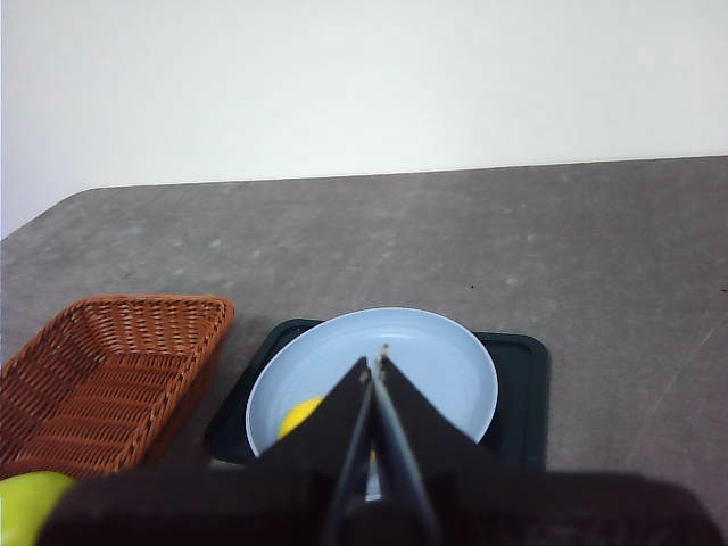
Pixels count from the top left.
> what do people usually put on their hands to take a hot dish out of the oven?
oven mitts
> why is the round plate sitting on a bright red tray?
the tray is actually dark, not red.
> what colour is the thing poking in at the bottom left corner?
it's a yellowish green.
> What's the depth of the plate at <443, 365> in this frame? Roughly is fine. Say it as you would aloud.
forty-four centimetres
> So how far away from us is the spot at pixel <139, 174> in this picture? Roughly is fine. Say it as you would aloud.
ninety-four centimetres
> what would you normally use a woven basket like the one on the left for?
it's normally used for holding or carrying things like fruit or bread.
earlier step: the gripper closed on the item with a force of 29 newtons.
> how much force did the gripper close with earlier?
it closed with a force of 29 newtons.
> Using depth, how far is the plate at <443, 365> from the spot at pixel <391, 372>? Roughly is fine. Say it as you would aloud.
thirty-three centimetres
